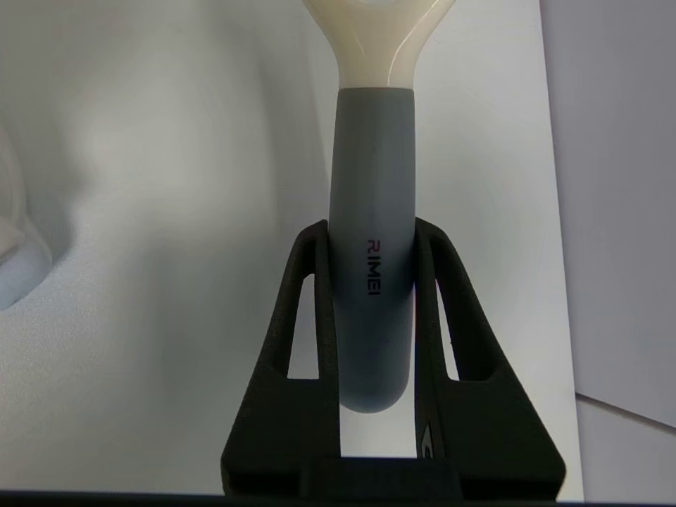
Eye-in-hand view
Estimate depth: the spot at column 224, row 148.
Estimated at 16.5 centimeters.
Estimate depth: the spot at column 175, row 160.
Estimated at 15.5 centimeters.
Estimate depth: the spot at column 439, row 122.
Estimated at 20.4 centimeters.
